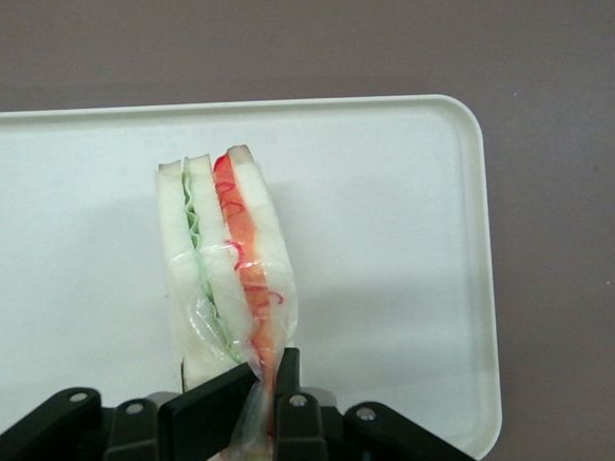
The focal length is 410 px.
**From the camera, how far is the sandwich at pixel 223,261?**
16 centimetres

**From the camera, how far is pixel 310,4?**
28 centimetres

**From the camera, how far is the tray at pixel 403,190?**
29 centimetres

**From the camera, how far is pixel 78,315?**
25 centimetres

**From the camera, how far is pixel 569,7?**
32 centimetres

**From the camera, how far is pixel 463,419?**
30 centimetres

